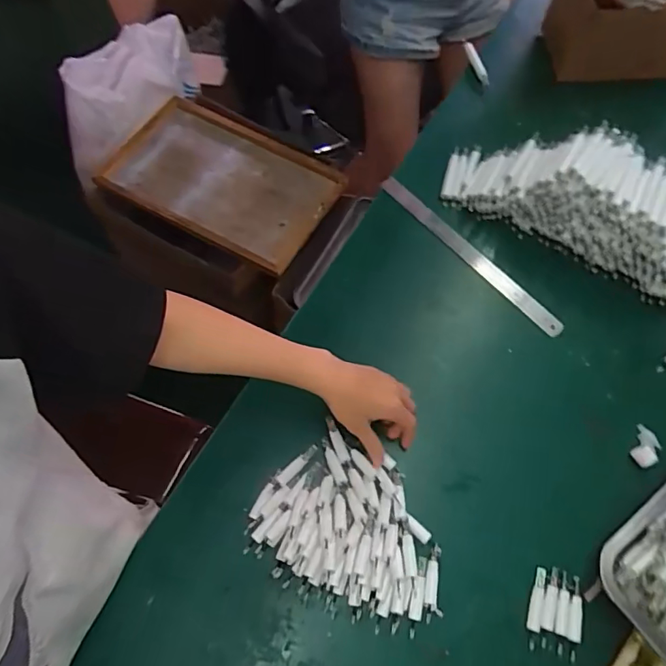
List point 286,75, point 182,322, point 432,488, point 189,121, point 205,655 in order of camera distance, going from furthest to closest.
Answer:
point 286,75
point 189,121
point 432,488
point 205,655
point 182,322

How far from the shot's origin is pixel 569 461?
0.60 meters

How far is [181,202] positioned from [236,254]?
204 mm

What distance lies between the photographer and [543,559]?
1.806 ft

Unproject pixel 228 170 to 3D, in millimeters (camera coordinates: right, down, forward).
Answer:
(-244, -378, 1189)

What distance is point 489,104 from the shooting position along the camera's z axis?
2.860 feet

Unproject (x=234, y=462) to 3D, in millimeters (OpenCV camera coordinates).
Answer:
(-116, 152, 598)

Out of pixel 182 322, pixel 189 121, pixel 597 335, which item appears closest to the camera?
pixel 182 322

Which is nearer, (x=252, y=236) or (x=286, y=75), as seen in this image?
(x=252, y=236)

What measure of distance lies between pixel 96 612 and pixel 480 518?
0.42 metres

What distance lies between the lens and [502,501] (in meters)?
0.58

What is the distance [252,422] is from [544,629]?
1.248ft

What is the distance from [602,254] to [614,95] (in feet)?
1.22

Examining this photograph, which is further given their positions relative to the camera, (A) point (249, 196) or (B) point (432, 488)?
(A) point (249, 196)

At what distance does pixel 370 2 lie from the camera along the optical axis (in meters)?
1.01

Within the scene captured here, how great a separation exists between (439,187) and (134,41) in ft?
3.30

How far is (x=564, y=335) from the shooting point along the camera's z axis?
2.224ft

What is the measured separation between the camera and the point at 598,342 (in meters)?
0.67

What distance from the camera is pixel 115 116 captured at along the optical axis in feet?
3.97

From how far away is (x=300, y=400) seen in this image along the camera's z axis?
2.065ft

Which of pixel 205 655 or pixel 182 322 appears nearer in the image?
pixel 182 322

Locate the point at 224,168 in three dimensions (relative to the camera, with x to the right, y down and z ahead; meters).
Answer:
(-0.253, -0.382, 1.186)

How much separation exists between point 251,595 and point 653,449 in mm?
488
